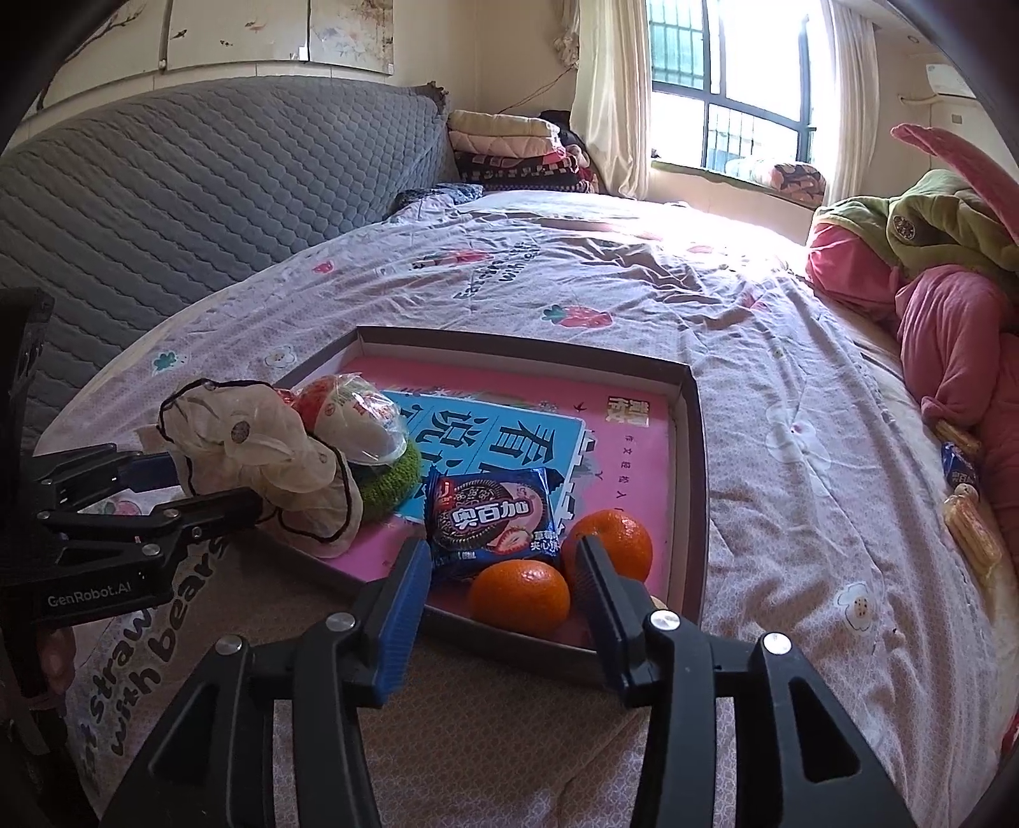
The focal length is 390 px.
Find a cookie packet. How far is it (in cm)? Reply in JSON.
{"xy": [483, 518], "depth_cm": 17.0}
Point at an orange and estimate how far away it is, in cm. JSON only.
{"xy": [518, 596], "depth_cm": 13.3}
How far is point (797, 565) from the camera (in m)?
0.164
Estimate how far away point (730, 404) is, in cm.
28.1
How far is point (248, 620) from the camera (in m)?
0.151
